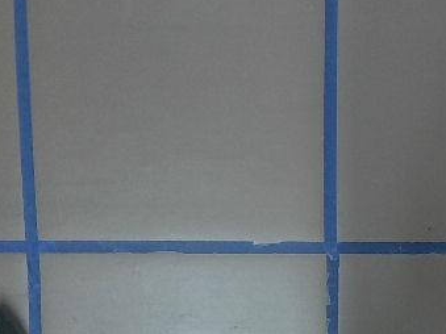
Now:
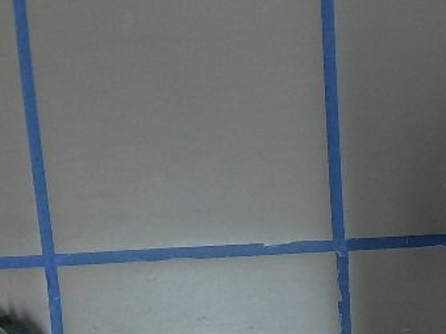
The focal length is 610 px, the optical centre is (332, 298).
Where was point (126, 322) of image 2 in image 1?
[107, 315]
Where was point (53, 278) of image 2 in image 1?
[34, 264]
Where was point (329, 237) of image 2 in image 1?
[320, 238]
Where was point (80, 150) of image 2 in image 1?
[72, 136]
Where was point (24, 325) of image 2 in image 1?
[1, 311]
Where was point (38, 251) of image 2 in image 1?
[21, 237]
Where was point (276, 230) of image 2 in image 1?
[267, 229]
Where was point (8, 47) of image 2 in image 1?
[5, 28]
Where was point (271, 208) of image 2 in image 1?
[263, 206]
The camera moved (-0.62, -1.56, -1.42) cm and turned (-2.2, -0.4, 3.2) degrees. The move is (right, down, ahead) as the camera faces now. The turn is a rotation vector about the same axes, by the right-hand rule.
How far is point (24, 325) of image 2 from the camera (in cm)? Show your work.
In image 1: (1, 311)
Lens distortion: small
Corrected for the turn = (1, 311) rotated by (2.2, 0.4, -3.2) degrees = (7, 306)
Disparity in y = 306 - 325 = -19 px
Pixels from centre = 306 - 298 = 8 px
Depth = (focal length × move down - pixels from centre × move ahead) / disparity = (610 × (-1.56) - 8 × (-1.42)) / (-19) = (-951.6 - (-11.36)) / (-19) = -940.24 / (-19) = 49.5 cm
